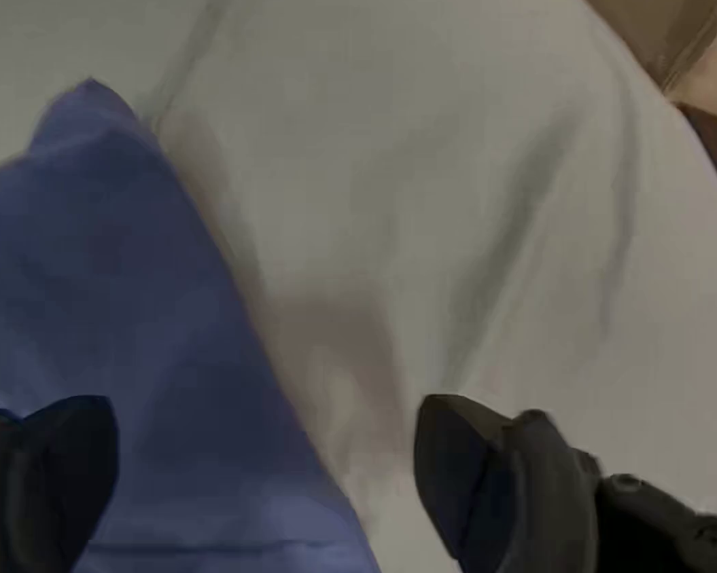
Prompt: Camera-to-pixel (33,159) range? Roughly is fine.
Response: About 158 millimetres

Prompt: depth of pixel (95,254) relative to pixel (225,498), how much more
Roughly is fine.
Response: About 48 millimetres

Prompt: Give me the depth of pixel (140,530). Roughly is fine.
Response: About 99 millimetres

Prompt: What's the depth to pixel (366,488)? Roughly is fine.
Response: About 120 millimetres

